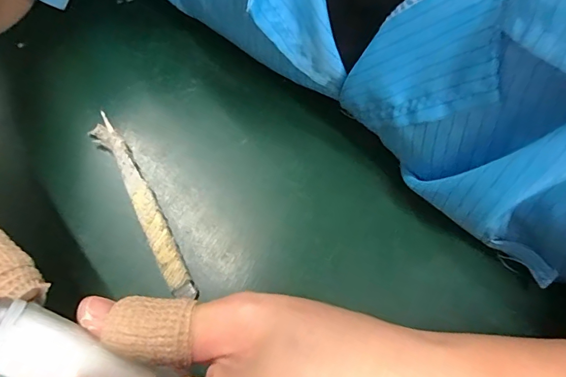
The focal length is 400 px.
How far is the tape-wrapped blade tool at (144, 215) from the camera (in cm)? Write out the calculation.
Edge pixels: (100, 114), (195, 300)
Real span across the line of sight ≈ 11.4 cm
Span in the image = √((195 - 100)² + (300 - 114)²) = 209 px
Distance from the camera = focal length × real span / span in the image = 400 × 11.4 / 209 = 21.8 cm
